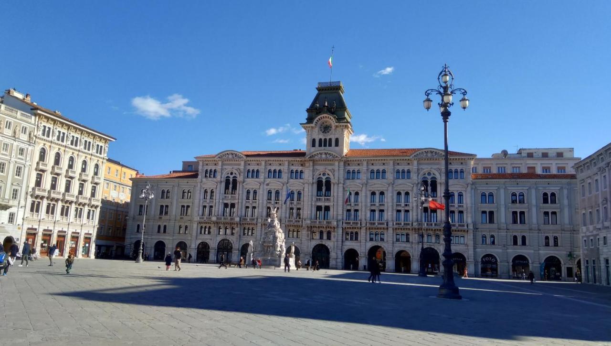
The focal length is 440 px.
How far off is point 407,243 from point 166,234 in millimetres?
38285

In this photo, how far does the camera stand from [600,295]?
96.3 feet

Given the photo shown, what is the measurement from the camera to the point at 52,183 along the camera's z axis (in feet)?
188

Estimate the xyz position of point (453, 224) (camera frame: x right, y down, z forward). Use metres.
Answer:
(20.65, 7.17, 61.62)

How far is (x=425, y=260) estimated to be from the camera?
2491 inches

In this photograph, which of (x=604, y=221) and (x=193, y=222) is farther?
(x=193, y=222)

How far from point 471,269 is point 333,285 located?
1603 inches

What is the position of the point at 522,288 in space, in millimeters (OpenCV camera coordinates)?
(16857, 8975, 34188)

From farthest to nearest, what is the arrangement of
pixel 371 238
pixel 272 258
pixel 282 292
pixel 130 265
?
pixel 371 238 > pixel 272 258 > pixel 130 265 > pixel 282 292

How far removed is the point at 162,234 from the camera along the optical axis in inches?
2827

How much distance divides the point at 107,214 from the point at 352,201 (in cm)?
4043

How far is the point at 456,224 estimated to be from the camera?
62.1 meters

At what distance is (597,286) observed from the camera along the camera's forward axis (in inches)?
1657

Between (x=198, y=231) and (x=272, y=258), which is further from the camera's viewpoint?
(x=198, y=231)

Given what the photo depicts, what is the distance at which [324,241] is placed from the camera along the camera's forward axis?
217ft

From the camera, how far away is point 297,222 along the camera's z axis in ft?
219

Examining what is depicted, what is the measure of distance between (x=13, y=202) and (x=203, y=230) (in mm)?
26744

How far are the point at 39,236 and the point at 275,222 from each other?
2970 centimetres

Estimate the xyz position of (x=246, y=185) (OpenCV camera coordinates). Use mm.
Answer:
(-9400, 2017, 70312)

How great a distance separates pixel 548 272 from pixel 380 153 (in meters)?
28.4

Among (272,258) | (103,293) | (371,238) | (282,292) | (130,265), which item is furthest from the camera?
(371,238)

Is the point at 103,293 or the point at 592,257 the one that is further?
the point at 592,257

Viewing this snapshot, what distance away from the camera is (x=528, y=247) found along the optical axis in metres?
60.6
